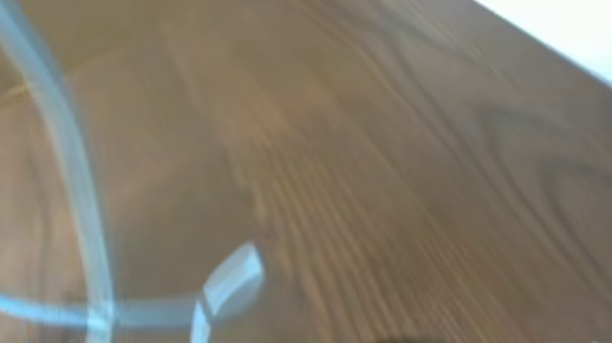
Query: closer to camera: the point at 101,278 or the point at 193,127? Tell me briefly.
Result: Should be the point at 101,278.
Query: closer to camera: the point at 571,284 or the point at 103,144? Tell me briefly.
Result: Should be the point at 571,284.
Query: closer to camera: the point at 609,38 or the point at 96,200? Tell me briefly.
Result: Should be the point at 609,38.
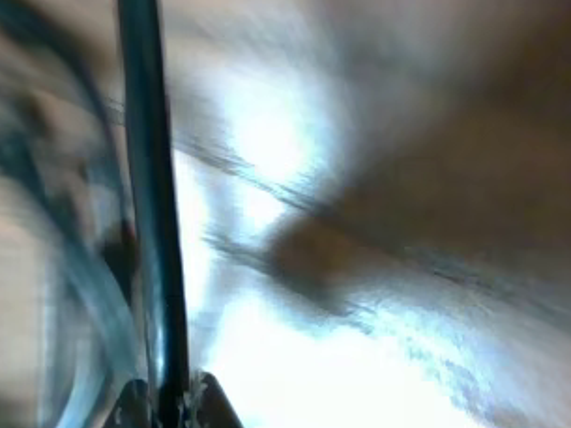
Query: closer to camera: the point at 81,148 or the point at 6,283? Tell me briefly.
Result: Should be the point at 81,148.
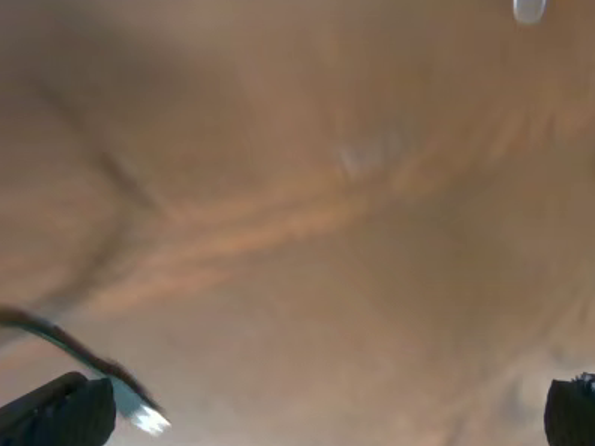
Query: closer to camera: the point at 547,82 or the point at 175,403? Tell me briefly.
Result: Should be the point at 175,403.
